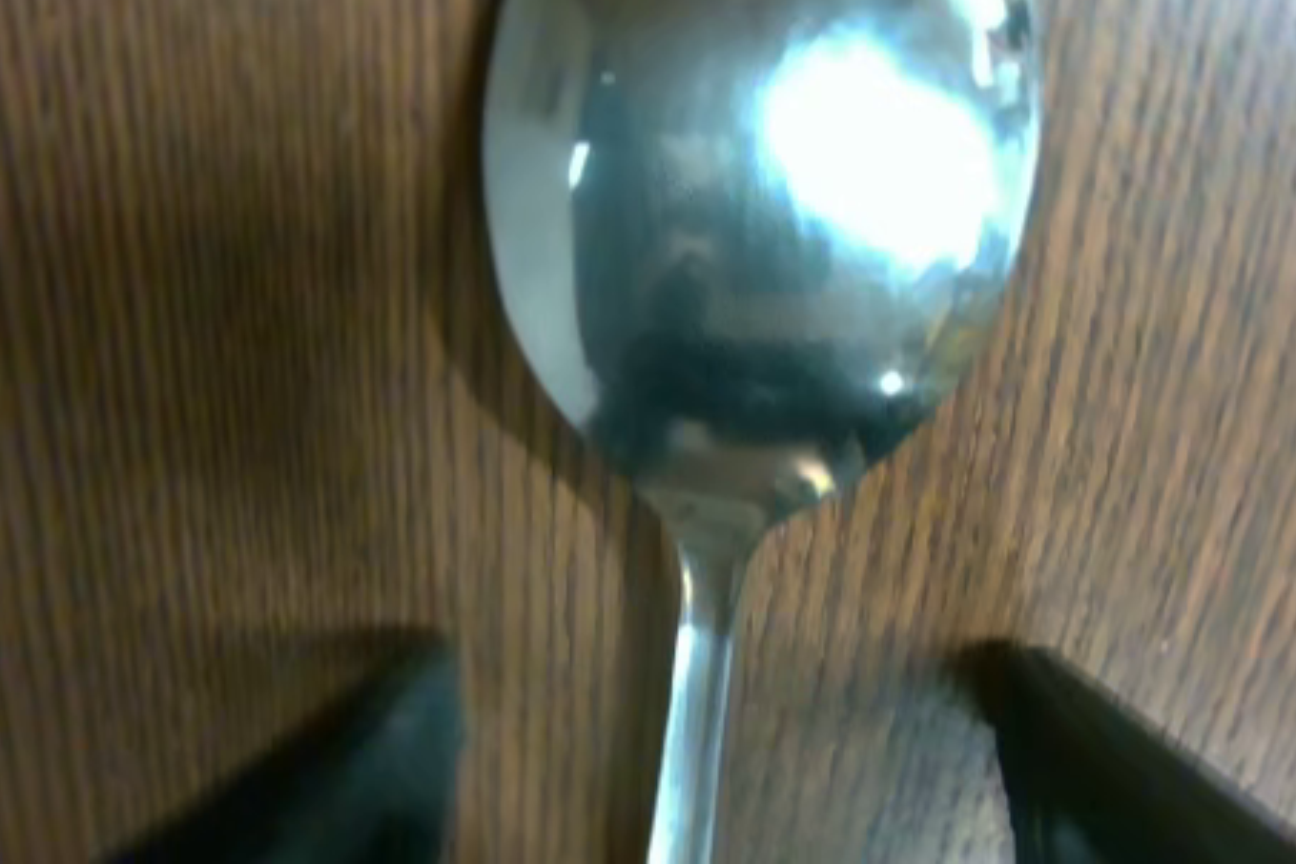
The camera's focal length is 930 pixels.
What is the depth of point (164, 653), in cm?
9.9
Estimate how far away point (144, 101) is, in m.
0.081
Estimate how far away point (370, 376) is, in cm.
8.8
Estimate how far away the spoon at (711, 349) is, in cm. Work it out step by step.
True span ≈ 3.9 cm
Opposite edges: (524, 349), (974, 349)
Apparent span = 974 − 524 = 450 px
Distance = focal length × true span / apparent span = 930 × 3.9 / 450 = 8.1 cm
